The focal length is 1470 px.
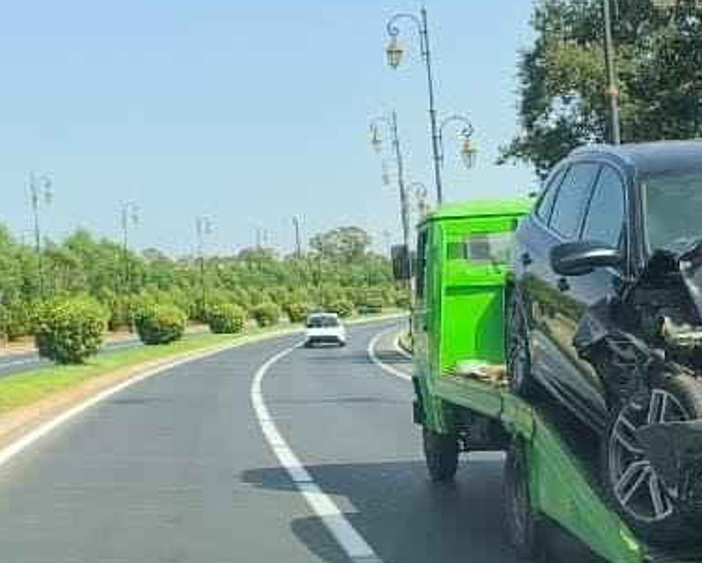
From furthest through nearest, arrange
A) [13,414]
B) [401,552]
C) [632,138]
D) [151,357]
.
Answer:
[151,357] → [632,138] → [13,414] → [401,552]

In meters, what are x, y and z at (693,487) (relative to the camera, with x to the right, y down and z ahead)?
(1.37, 0.83, 5.95)

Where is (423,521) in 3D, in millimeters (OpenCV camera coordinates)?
(518, 1711, 10533)

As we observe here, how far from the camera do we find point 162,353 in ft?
167

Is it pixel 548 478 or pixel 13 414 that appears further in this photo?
pixel 13 414

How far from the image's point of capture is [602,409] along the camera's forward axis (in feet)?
23.6

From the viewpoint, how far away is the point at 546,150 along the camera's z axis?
43506mm

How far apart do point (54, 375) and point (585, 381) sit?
87.5 ft

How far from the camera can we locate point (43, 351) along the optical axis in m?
38.7

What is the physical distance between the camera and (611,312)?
6.89 m

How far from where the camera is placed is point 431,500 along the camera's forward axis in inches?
461

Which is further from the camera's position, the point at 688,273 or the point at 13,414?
the point at 13,414

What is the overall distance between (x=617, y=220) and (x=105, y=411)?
58.8 feet

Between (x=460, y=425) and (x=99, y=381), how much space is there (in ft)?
74.8

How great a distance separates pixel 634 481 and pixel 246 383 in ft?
89.3

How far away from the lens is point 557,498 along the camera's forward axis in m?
7.49

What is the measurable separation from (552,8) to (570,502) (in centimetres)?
3805

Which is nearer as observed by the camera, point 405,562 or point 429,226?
point 405,562

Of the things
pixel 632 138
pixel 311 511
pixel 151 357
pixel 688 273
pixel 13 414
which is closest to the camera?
pixel 688 273

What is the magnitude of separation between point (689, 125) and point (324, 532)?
102 feet

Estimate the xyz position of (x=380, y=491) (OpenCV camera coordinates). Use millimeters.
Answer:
(251, 1773, 12463)

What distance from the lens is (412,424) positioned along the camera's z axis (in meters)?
19.8

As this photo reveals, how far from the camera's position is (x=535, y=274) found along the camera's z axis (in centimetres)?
892
